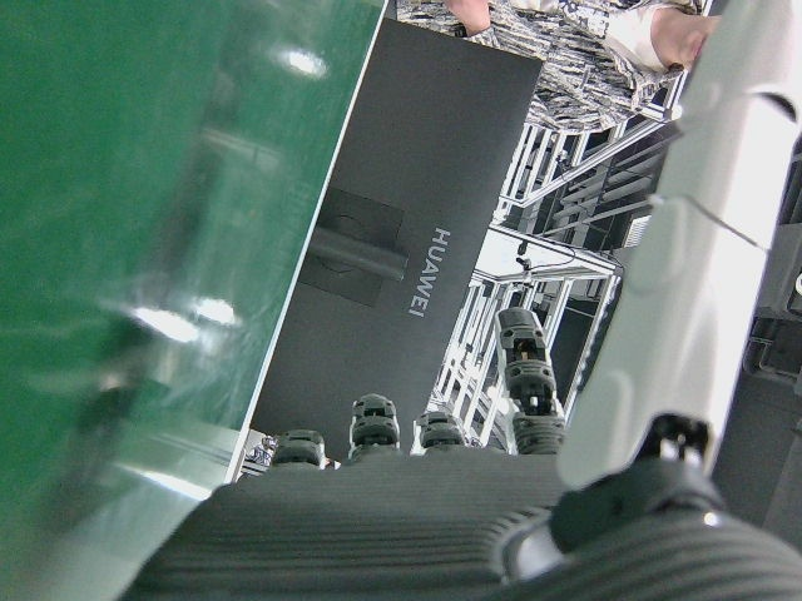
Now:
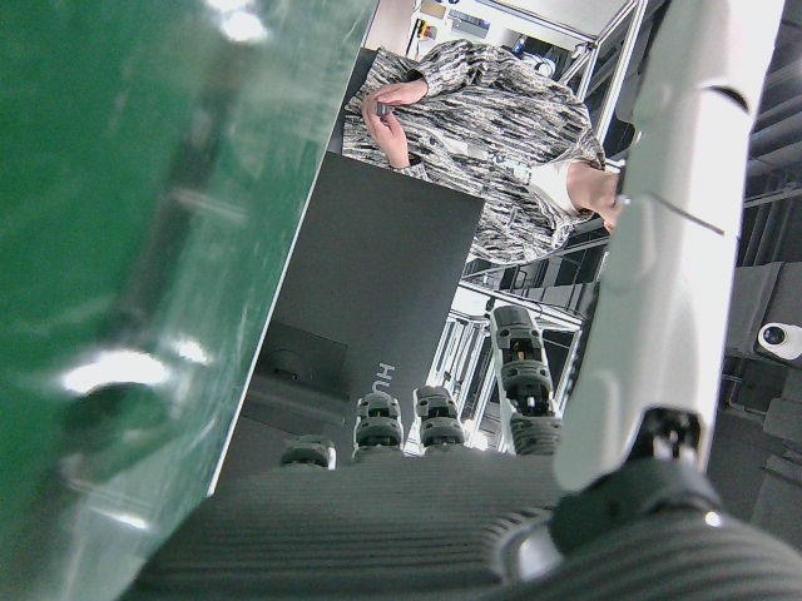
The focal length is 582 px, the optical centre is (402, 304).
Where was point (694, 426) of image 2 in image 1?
on the gripper
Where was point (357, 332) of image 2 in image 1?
[414, 198]
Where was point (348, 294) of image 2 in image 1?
[405, 161]
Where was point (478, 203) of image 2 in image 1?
[535, 68]
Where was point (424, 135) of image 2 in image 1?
hidden
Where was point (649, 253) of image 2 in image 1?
moved
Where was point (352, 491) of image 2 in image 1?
on the gripper
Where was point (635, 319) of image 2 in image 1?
moved
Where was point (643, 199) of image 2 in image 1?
moved
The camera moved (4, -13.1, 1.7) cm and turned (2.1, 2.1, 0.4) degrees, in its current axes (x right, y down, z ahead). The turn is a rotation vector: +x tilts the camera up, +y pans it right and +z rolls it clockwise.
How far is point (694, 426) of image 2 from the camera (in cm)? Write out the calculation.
Same point in image 1: it moves with the camera, so can't triangulate
Estimated depth: about 7.2 cm
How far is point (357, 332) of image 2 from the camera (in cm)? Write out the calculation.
Same point in image 1: (414, 198)
Lens distortion: small
With the camera's turn undone = (414, 198) rotated by (-2.1, -2.1, -0.4) degrees = (392, 220)
Shift in y = 220 - 332 = -112 px
Pixels from centre = 220 - 304 = -84 px
Depth = (focal length * move down - pixels from centre * move ahead) / shift = (582 * (-13.1) - (-84) * 1.7) / (-112) = (-7624.2 - (-142.8)) / (-112) = -7481.4 / (-112) = 66.8 cm
